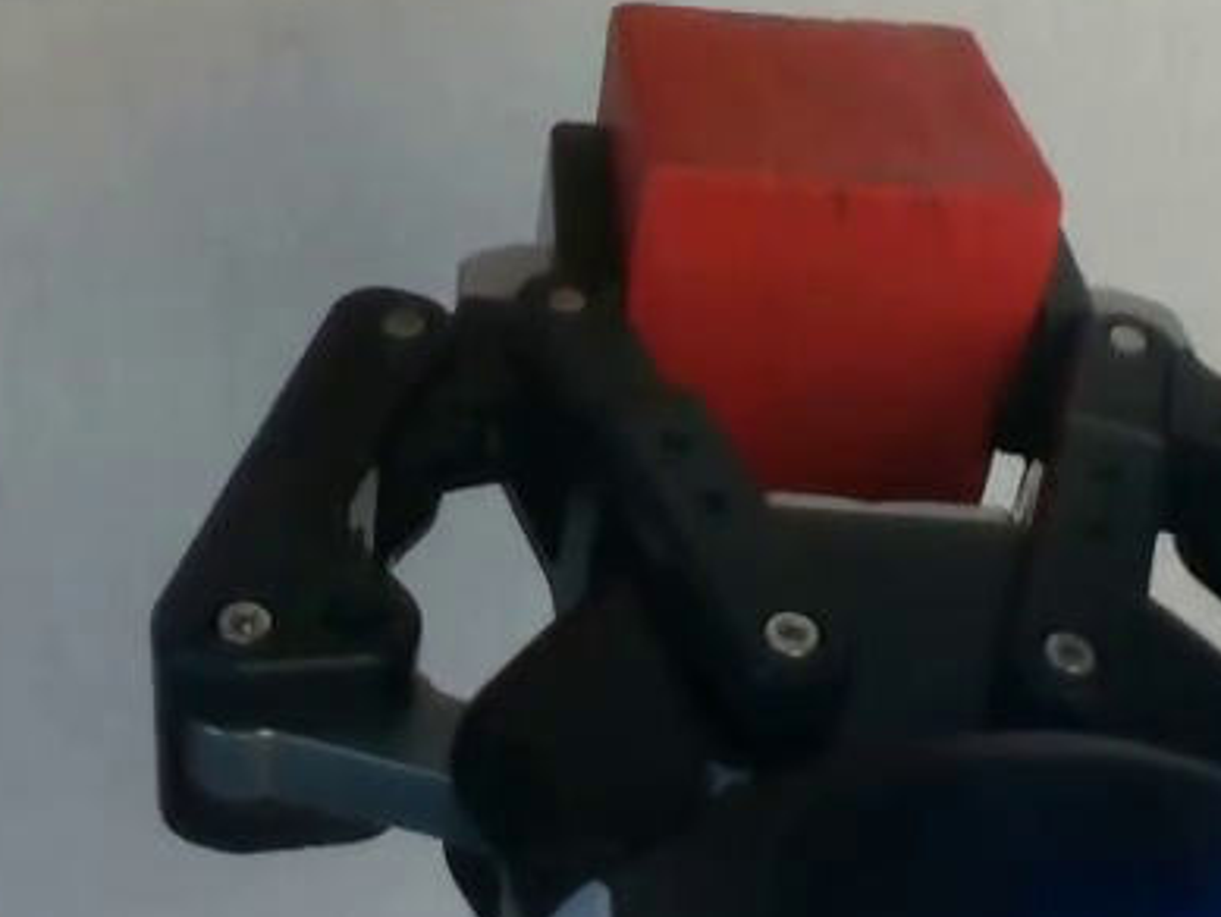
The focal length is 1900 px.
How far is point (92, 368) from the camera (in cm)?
47.2
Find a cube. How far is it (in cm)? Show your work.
Location: (833, 255)
Opposite edges: (626, 245), (1052, 273)
Size in pixels = sqrt((1052 - 626)^2 + (273 - 245)^2) = 427 px
Real size ≈ 4.2 cm
Distance from the camera = focal length * real size / size in pixels = 1900 * 4.2 / 427 = 18.7 cm
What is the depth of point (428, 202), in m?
0.458
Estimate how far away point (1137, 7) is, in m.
0.455
